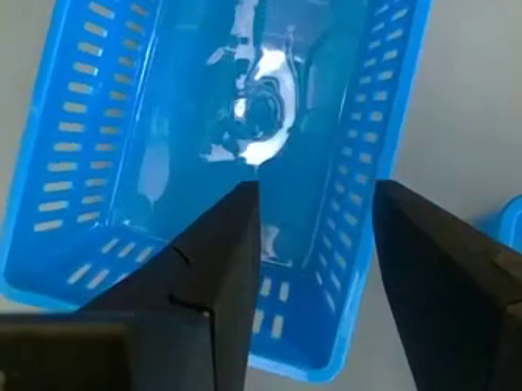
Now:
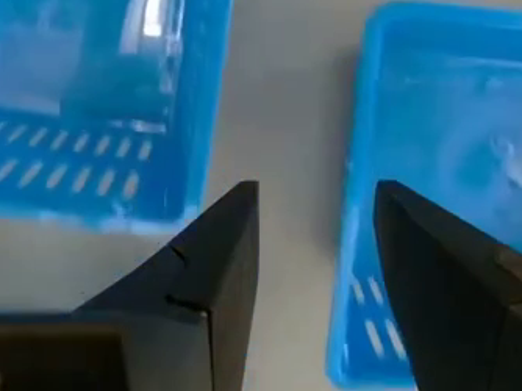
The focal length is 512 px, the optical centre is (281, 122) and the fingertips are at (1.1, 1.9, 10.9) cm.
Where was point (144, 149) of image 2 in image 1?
[283, 289]
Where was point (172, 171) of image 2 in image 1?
[312, 317]
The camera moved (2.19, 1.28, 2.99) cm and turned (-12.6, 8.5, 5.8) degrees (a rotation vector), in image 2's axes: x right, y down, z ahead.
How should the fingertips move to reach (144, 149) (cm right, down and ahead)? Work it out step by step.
Same point in image 1: (283, 289)
Lens distortion: small
Without the rotation = (283, 289) rotated by (12.6, -8.5, -5.8) degrees = (219, 175)
Disparity in x = 219 − 144 = 75 px
Pixels from centre = 219 − 281 = -62 px
Depth = (focal length × move right − pixels from centre × move ahead) / disparity = (512 × 2.19 − (-62) × 2.99) / 75 = (1121.28 − (-185.38)) / 75 = 1306.66 / 75 = 17.4 cm
Right of the camera = (x − centre x) × depth / focal length = (144 − 281) × 17.4 / 512 = -4.7 cm
Down from the camera = (y − centre y) × depth / focal length = (149 − 122) × 17.4 / 512 = 0.9 cm
Offset = (right, down, depth) − fingertips = (-4.7, 0.9, 17.4) − (1.1, 1.9, 10.9) = (-5.8, -1.0, 6.5) cm
Between the fingers? no
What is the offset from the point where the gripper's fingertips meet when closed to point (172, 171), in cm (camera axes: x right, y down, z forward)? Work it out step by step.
Same point in image 1: (312, 317)
Lens distortion: small
Without the rotation = (312, 317) rotated by (12.6, -8.5, -5.8) degrees = (249, 196)
Disparity in x = 249 − 172 = 77 px
Pixels from centre = 249 − 281 = -32 px
Depth = (focal length × move right − pixels from centre × move ahead) / disparity = (512 × 2.19 − (-32) × 2.99) / 77 = (1121.28 − (-95.68)) / 77 = 1216.96 / 77 = 15.8 cm
Right of the camera = (x − centre x) × depth / focal length = (172 − 281) × 15.8 / 512 = -3.4 cm
Down from the camera = (y − centre y) × depth / focal length = (171 − 122) × 15.8 / 512 = 1.5 cm
Offset = (right, down, depth) − fingertips = (-3.4, 1.5, 15.8) − (1.1, 1.9, 10.9) = (-4.5, -0.4, 4.9) cm
Between the fingers? no
